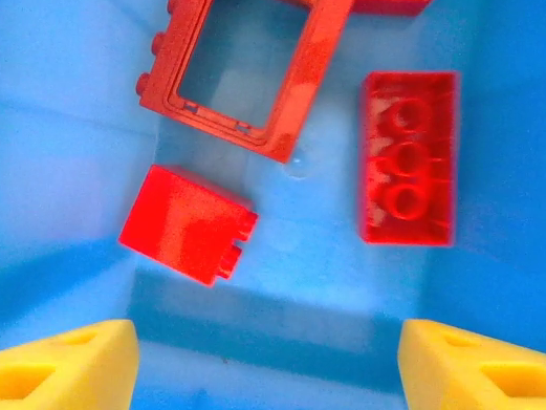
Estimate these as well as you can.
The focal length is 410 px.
Q1. The spot at pixel 15,143 or the spot at pixel 399,77: which one is farther away from the camera?
(A) the spot at pixel 399,77
(B) the spot at pixel 15,143
A1. A

Q2. What distance separates the spot at pixel 253,117 from the camera?
(A) 17.0 centimetres
(B) 34.9 centimetres
A2. A

Q3. Depth comparison between the spot at pixel 514,85 and the spot at pixel 285,9: which is farther?
(A) the spot at pixel 514,85
(B) the spot at pixel 285,9
A3. B

Q4. I wonder if the spot at pixel 333,214 is further away from the camera than the spot at pixel 51,112.
(A) No
(B) Yes
A4. B

Q5. Kindly provide the distance between the spot at pixel 333,214 and the spot at pixel 253,117.
(A) 3.2 centimetres
(B) 1.2 centimetres
(C) 5.3 centimetres
(D) 2.0 centimetres
A5. C

Q6. How far from the spot at pixel 15,143 is the spot at pixel 285,9?
(A) 45.0 centimetres
(B) 23.0 centimetres
(C) 11.7 centimetres
A6. C

